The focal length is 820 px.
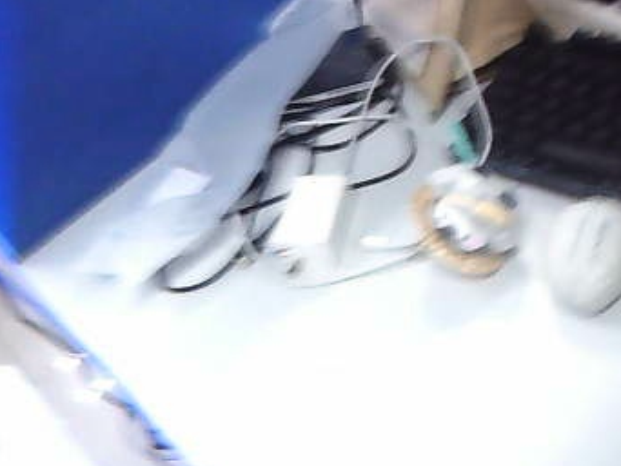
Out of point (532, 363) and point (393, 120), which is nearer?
point (532, 363)

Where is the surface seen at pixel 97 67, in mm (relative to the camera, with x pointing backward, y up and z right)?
(-656, 129, -167)

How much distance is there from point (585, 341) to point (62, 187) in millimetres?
423

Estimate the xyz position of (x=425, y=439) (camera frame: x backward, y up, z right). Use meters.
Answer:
(-0.500, -0.126, 0.070)

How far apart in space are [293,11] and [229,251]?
251 mm

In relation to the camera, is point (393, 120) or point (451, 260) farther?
point (393, 120)

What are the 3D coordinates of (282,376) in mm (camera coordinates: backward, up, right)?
(-562, -98, -19)

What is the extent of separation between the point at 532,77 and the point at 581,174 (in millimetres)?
98

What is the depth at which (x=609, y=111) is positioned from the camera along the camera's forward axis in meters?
0.581

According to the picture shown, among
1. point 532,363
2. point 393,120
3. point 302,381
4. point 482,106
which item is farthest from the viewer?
point 393,120

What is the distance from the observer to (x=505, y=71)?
642 millimetres

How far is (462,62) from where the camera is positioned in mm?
650

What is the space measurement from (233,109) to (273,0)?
0.139 metres

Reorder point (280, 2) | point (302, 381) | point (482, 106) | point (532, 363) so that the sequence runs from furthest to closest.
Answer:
point (280, 2)
point (482, 106)
point (302, 381)
point (532, 363)

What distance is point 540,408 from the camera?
49.0 centimetres

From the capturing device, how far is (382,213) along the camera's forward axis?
2.082 ft

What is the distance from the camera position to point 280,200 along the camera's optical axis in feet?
2.208

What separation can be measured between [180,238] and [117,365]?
10.5 centimetres

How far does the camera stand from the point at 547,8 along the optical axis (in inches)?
26.31

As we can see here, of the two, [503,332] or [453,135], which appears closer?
[503,332]

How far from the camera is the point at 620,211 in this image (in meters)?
0.510

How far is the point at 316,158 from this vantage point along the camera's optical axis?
695mm

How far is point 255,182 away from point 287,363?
186mm
